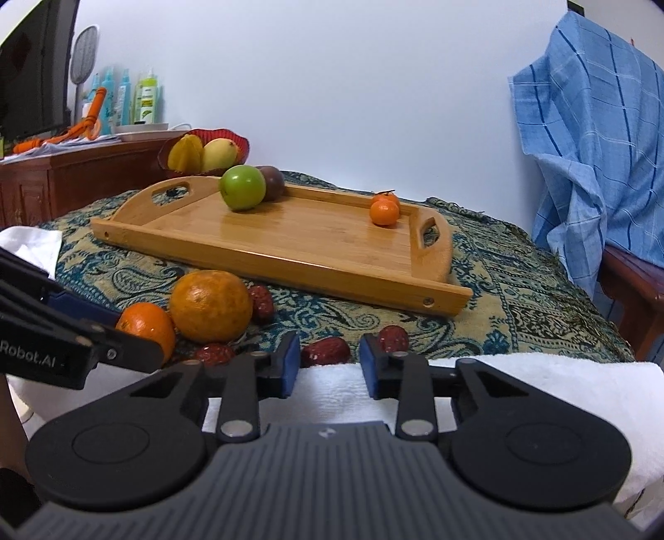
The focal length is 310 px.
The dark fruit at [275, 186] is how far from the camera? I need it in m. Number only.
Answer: 0.419
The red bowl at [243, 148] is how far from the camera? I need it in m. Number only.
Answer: 0.667
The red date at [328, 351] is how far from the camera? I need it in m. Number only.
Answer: 0.139
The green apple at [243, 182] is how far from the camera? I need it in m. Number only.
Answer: 0.352
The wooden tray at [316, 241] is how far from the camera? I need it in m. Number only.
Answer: 0.313
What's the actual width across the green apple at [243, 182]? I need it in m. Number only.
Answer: 0.056
